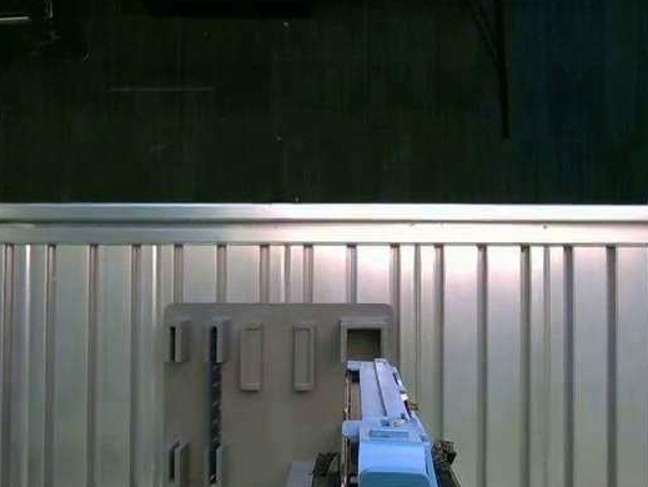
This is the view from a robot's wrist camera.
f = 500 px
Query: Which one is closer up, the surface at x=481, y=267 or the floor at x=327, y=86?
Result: The surface at x=481, y=267.
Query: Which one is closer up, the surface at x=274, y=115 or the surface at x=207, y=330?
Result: The surface at x=207, y=330.
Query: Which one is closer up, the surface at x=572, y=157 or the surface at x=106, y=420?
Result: The surface at x=106, y=420.
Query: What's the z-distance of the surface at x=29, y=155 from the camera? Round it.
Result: Roughly 1.3 m.
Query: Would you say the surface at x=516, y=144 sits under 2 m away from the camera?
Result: Yep.
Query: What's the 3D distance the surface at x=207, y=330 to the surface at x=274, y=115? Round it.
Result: Roughly 1.0 m.
